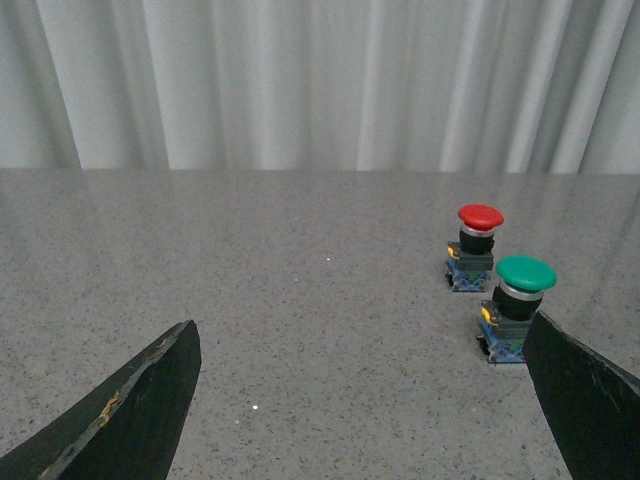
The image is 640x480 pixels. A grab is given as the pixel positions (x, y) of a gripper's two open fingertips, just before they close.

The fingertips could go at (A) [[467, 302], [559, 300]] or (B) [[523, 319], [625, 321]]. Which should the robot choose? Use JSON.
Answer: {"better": "A", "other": "finger_hits_object"}

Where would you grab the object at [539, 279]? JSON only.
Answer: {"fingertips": [[472, 291], [562, 318]]}

